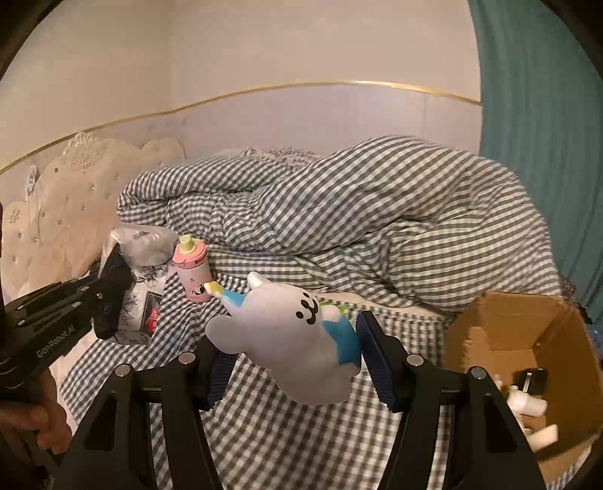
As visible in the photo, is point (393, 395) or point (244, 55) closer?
point (393, 395)

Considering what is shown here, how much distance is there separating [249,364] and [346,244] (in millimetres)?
304

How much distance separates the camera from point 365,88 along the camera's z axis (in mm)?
959

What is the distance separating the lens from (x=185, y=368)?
0.217ft

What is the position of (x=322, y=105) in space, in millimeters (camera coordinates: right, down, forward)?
(116, -801, 1085)

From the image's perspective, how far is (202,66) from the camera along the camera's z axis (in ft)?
3.684

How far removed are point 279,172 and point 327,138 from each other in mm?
697

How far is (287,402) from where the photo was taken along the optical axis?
0.308 m

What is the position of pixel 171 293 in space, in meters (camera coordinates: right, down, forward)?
(-0.333, 0.105, 0.525)

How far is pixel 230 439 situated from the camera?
246mm

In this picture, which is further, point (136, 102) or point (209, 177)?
point (136, 102)

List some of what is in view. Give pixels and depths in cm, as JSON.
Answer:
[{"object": "toy", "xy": [297, 336], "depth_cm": 8.8}, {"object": "box", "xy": [489, 323], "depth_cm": 29.0}]

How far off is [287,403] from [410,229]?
1.215ft

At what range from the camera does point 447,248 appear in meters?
0.376

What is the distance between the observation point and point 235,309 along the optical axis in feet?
0.304

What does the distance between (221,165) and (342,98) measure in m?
0.851

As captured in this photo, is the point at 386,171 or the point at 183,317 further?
the point at 183,317

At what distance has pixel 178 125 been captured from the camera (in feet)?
4.681
